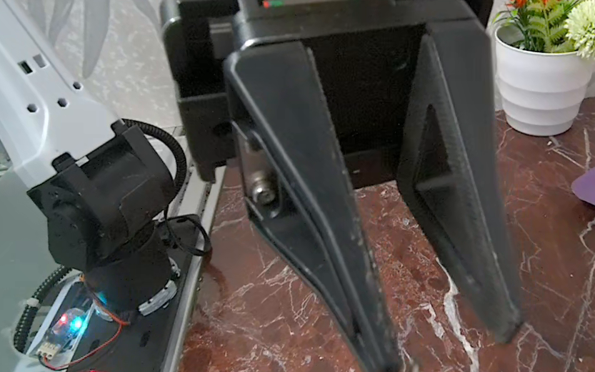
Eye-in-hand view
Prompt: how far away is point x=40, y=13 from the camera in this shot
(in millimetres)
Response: 693 millimetres

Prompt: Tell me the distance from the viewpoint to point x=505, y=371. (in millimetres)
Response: 352 millimetres

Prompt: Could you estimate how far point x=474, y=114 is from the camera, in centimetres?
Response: 12.3 centimetres

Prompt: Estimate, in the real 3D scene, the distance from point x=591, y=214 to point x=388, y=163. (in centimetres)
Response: 39.5 centimetres

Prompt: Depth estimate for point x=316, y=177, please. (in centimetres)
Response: 11.7 centimetres

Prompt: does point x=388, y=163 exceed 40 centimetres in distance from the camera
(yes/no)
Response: no

